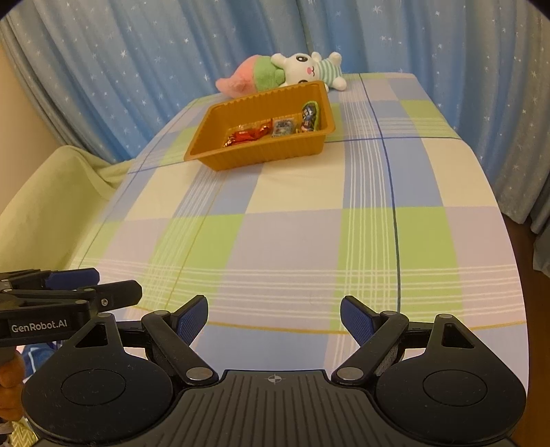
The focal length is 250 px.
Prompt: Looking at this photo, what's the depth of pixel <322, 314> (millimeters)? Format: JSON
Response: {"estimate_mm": 268}

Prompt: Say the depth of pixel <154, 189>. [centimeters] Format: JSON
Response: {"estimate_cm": 52.6}

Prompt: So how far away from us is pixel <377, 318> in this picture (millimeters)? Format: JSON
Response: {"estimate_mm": 98}

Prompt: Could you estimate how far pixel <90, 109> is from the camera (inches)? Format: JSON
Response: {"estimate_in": 39.7}

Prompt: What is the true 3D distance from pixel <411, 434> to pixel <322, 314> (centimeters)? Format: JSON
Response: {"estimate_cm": 24.0}

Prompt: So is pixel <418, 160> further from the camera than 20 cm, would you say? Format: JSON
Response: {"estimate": true}

